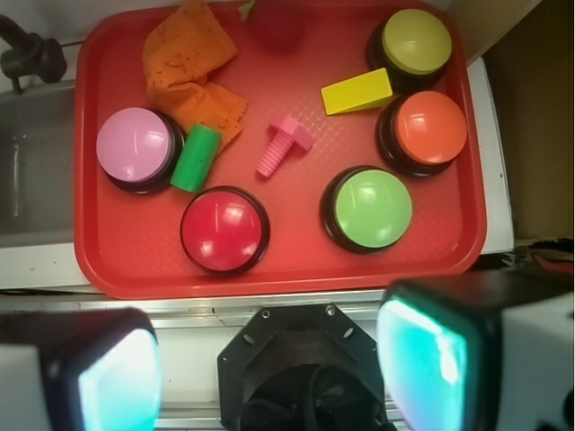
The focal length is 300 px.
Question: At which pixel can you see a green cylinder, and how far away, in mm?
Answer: 196,157, 269 millimeters

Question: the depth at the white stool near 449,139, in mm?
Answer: I can't find the white stool in this picture.

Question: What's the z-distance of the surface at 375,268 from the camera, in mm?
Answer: Roughly 291 millimeters.

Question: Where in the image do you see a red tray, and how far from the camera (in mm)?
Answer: 270,277, 289 millimeters

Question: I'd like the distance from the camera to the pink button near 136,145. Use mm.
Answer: Roughly 267 millimeters.

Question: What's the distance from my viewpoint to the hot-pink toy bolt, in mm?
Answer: Roughly 276 millimeters.

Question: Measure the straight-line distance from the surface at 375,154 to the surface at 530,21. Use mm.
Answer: Roughly 208 millimeters.

